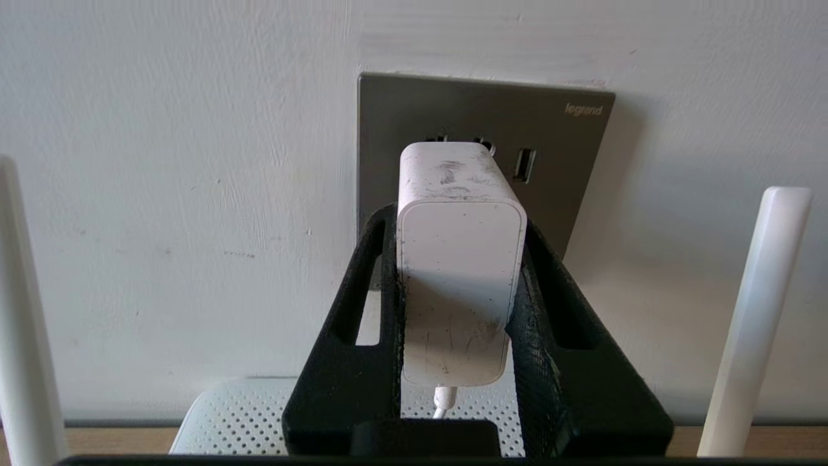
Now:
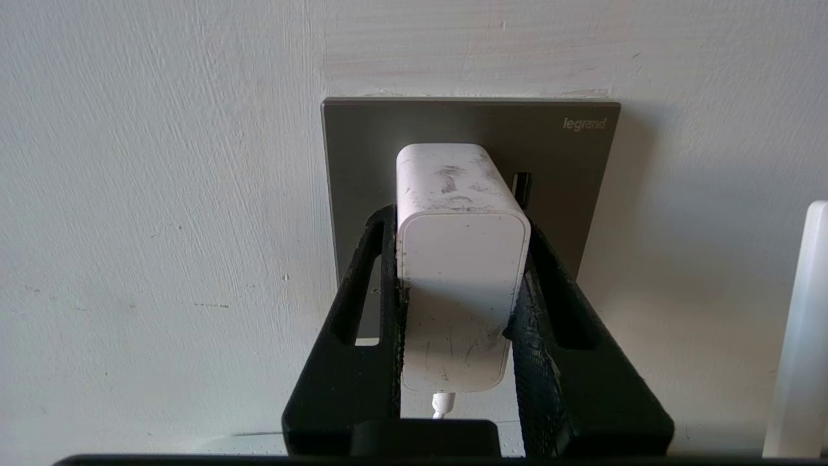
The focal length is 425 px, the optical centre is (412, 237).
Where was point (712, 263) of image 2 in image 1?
[686, 242]
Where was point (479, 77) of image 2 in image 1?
[495, 62]
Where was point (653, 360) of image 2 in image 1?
[629, 328]
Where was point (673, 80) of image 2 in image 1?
[663, 77]
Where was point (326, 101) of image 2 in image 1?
[362, 75]
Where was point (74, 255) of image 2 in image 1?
[120, 201]
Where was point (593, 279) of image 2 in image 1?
[581, 255]
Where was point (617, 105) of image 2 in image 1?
[612, 95]
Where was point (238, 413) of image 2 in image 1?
[254, 357]
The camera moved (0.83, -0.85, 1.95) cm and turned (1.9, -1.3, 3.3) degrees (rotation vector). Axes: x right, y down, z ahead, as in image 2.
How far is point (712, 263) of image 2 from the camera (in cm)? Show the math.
In image 1: (686, 242)
Lens distortion: small
With the camera's turn undone = (686, 242) rotated by (-1.9, 1.3, -3.3) degrees = (700, 240)
Parallax in y = 240 - 263 = -23 px
Pixels from centre = 240 - 237 = 3 px
Depth = (focal length * move down - pixels from centre * move ahead) / parallax = (425 * (-0.85) - 3 * 1.95) / (-23) = (-361.25 - 5.85) / (-23) = -367.1 / (-23) = 16.0 cm
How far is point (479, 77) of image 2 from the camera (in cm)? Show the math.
In image 1: (495, 62)
Lens distortion: small
With the camera's turn undone = (495, 62) rotated by (-1.9, 1.3, -3.3) degrees = (494, 73)
Parallax in x = 494 - 479 = 15 px
Pixels from centre = 494 - 412 = 82 px
Depth = (focal length * move right - pixels from centre * move ahead) / parallax = (425 * 0.83 - 82 * 1.95) / 15 = (352.75 - 159.9) / 15 = 192.85 / 15 = 12.9 cm
